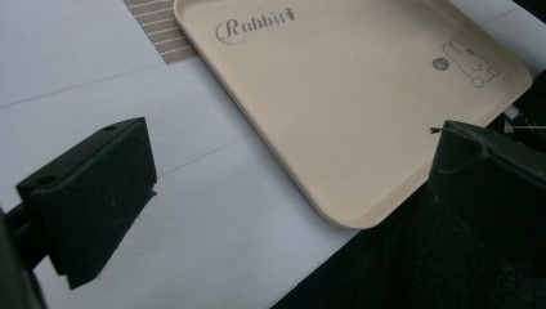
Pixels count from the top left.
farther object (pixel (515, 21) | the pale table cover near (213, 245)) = pixel (515, 21)
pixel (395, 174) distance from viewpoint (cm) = 24
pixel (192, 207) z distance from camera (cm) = 18
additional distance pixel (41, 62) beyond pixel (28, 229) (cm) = 15
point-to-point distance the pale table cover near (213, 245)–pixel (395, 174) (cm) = 16
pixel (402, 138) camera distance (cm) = 26
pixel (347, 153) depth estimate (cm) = 23
